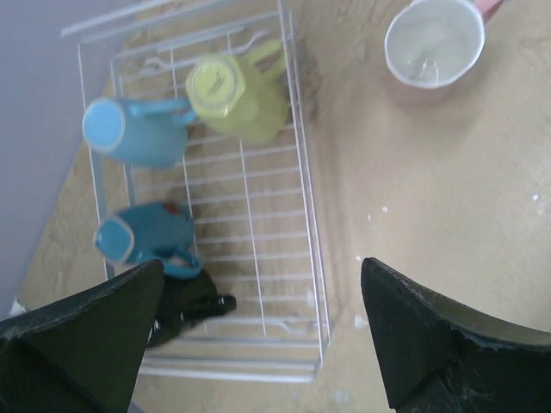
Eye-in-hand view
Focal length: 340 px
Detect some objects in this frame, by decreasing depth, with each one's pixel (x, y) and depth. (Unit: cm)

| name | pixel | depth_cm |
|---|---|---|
| white dish rack | [252, 208] | 47.3 |
| blue mug | [163, 231] | 39.2 |
| pink mug | [430, 46] | 37.2 |
| blue mug | [140, 132] | 36.9 |
| green mug | [229, 94] | 30.8 |

